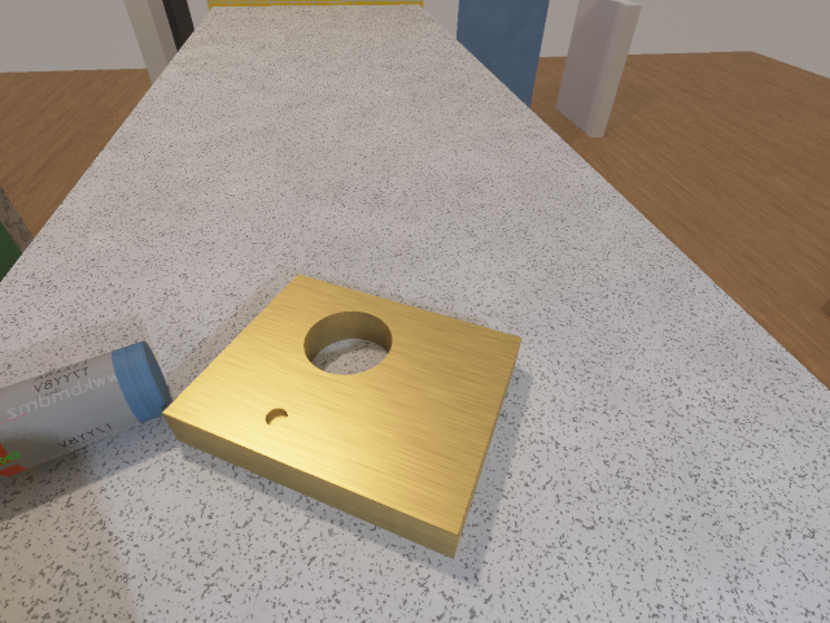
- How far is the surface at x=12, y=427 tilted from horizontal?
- 45°
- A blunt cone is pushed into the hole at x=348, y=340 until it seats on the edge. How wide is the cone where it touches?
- 53 millimetres
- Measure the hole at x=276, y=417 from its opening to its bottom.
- 5 millimetres
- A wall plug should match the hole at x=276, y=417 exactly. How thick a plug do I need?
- 11 millimetres
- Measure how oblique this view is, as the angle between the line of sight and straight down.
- 48°
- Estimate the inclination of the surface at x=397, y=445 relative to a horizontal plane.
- 0°
